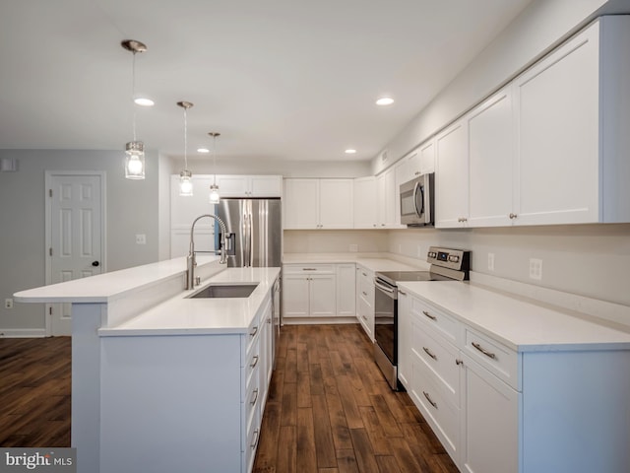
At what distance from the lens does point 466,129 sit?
7.41 ft

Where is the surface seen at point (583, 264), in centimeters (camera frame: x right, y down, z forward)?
(133, 14, 161)

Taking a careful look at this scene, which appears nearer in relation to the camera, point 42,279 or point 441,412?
point 441,412

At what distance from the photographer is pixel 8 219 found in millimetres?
4309

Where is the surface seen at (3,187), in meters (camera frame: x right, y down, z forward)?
(-4.12, -0.65, 4.30)

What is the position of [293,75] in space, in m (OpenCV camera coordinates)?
(-0.15, -1.16, 2.35)

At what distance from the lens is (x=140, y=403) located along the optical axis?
143cm

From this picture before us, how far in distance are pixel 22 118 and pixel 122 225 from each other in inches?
63.6

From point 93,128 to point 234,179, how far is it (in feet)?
5.78

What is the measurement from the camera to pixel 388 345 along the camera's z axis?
2.86m

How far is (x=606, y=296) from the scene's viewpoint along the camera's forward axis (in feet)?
4.85

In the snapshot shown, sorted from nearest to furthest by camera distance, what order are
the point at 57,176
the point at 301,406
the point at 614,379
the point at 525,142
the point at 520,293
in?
the point at 614,379
the point at 525,142
the point at 520,293
the point at 301,406
the point at 57,176

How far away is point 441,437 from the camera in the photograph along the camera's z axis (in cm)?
190

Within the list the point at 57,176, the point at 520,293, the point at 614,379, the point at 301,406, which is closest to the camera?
the point at 614,379

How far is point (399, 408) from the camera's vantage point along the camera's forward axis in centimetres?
246

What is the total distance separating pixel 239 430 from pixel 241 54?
6.96 feet

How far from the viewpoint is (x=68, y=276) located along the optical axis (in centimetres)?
439

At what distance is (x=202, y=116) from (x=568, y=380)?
3.33 m

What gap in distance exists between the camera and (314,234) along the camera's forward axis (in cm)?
523

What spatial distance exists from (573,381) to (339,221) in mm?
3855

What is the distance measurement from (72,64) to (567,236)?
321 centimetres

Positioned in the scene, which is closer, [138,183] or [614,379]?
[614,379]

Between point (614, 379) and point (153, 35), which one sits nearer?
point (614, 379)
